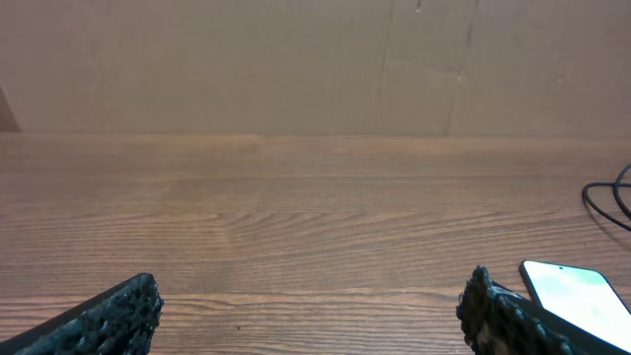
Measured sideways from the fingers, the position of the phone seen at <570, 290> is 24.3cm right.
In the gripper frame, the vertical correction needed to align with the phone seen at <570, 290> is 15.7cm down.
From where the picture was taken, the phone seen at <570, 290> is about 30.2cm away.
